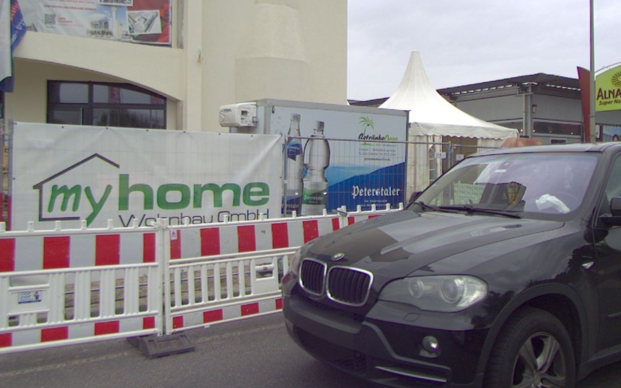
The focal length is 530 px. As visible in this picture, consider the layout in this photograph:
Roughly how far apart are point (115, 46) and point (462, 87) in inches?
657

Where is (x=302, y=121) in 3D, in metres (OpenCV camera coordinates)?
(-0.15, -1.21, 9.22)

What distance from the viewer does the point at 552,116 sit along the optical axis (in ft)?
76.7

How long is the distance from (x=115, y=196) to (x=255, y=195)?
188cm

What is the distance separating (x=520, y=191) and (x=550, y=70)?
56.0ft

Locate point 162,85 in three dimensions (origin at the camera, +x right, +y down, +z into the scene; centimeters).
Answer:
(-390, -276, 1383)

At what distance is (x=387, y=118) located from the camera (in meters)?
10.1

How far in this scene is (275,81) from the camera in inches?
606

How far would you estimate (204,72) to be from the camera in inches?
587

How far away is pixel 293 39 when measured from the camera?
623 inches

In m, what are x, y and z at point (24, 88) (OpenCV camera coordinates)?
(-7.40, -2.62, 13.46)

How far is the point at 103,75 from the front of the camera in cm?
1406

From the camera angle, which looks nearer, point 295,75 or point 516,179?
point 516,179

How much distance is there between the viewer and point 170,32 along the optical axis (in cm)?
1429

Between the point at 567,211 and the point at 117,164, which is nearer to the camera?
the point at 567,211

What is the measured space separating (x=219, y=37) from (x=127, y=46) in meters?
2.84

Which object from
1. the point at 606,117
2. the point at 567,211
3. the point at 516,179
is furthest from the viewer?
the point at 606,117

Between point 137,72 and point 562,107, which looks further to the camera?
point 562,107

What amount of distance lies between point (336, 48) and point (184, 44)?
5618 mm

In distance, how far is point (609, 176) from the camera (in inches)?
176

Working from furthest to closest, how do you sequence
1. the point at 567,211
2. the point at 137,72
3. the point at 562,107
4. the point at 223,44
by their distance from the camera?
the point at 562,107 → the point at 223,44 → the point at 137,72 → the point at 567,211

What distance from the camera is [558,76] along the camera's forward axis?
21.9 metres

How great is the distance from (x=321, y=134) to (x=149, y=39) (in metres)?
7.31
